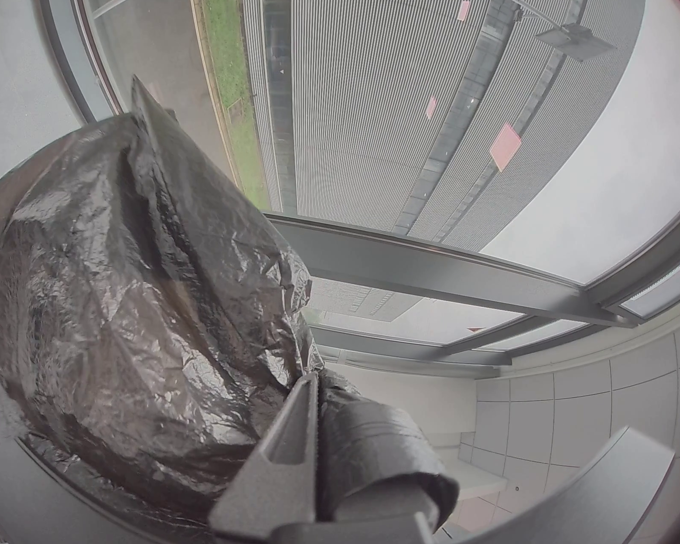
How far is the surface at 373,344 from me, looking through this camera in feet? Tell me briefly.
Around 6.7 feet.

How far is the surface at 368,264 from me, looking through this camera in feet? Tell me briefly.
Around 2.3 feet.

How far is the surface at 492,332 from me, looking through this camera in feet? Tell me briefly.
Around 4.8 feet.

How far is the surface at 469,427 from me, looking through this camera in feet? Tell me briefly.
Around 8.2 feet.

